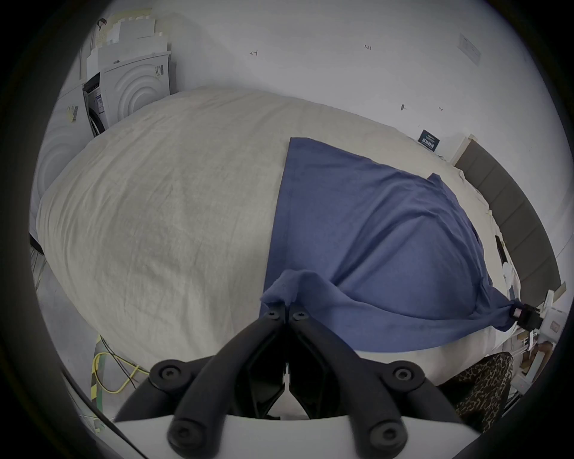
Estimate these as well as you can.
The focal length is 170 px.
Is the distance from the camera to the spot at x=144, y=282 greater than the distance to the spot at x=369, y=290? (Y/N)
N

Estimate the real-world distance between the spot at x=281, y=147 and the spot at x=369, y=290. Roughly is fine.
32 cm

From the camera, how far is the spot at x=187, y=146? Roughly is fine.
30 cm

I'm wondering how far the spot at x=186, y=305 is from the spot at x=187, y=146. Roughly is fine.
32 cm

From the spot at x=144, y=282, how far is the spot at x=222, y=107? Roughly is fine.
61 cm

